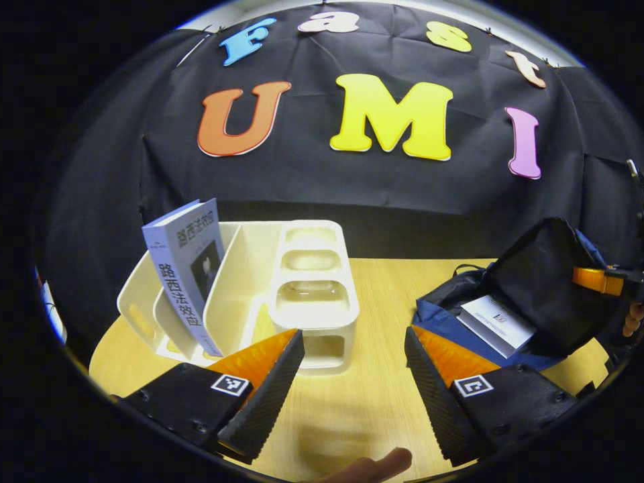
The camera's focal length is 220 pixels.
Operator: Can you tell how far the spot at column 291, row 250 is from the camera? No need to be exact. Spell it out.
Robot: thirty centimetres
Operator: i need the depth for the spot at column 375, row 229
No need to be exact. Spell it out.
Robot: fifty-nine centimetres
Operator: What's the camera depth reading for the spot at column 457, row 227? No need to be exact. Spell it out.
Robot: fifty-five centimetres
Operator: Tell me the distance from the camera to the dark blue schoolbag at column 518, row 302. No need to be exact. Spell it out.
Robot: twenty-four centimetres
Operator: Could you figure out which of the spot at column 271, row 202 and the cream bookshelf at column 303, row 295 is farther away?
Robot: the spot at column 271, row 202
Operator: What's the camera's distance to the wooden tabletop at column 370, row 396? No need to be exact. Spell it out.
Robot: nineteen centimetres
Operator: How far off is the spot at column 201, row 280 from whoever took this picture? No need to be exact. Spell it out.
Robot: twenty-four centimetres
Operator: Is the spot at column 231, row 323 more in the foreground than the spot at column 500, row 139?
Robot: yes
